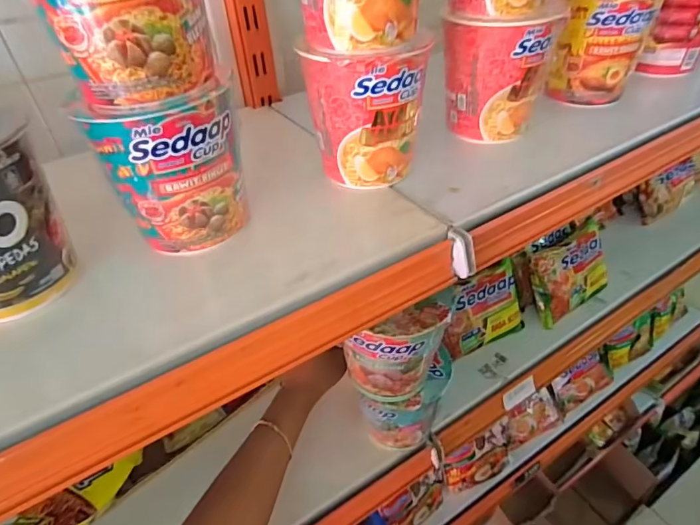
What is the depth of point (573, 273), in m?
0.635
